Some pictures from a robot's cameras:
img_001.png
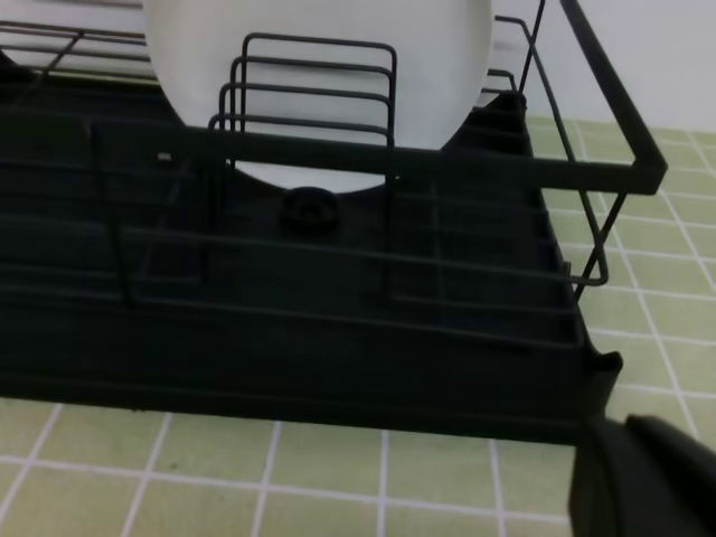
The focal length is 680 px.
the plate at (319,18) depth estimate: 46.2 cm.
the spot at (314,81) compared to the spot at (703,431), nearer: The spot at (703,431).
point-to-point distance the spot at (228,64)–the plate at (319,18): 6.9 cm.
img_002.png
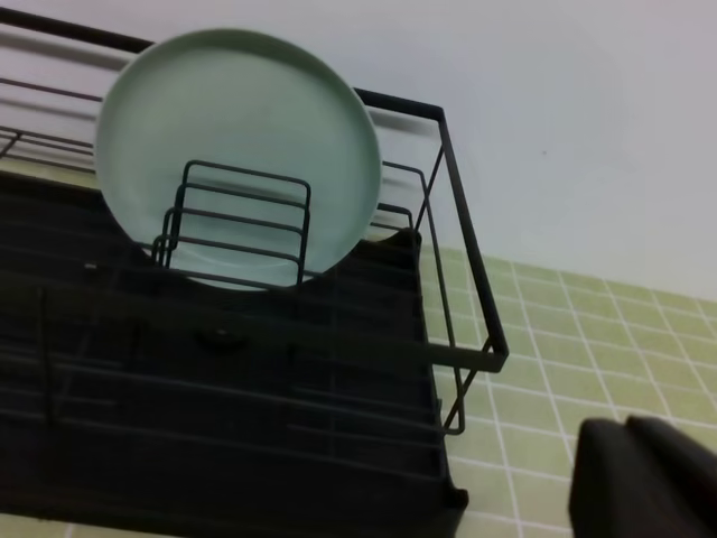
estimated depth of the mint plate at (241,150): 52.8 cm.
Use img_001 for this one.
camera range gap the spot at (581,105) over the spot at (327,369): 29.8 cm.
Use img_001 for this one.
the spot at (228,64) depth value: 47.2 cm.
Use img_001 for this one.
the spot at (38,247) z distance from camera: 40.4 cm.
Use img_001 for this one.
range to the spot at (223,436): 31.9 cm.
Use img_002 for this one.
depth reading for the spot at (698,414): 60.3 cm.
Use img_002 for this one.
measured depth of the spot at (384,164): 66.5 cm.
